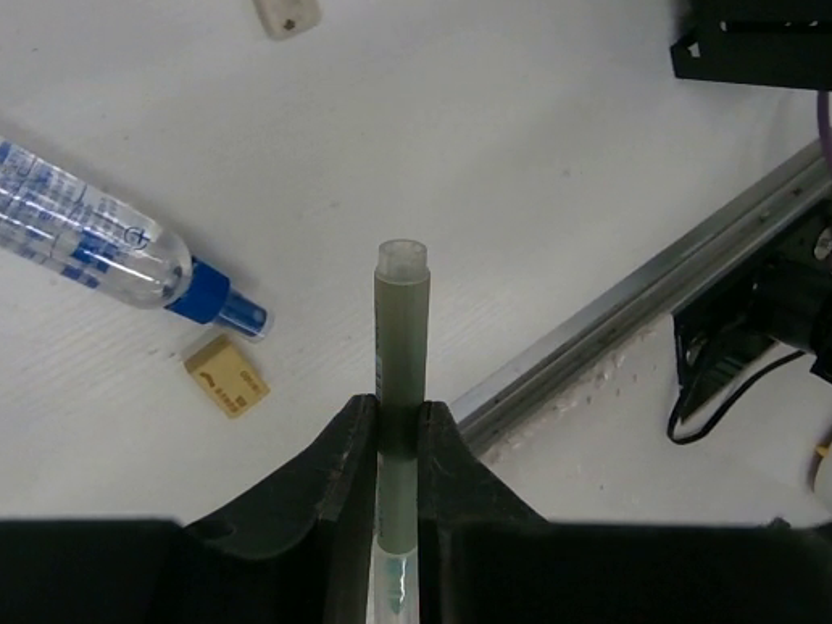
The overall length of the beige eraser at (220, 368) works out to 3 centimetres.
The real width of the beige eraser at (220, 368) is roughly 2 centimetres.
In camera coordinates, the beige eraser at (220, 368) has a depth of 27 centimetres.
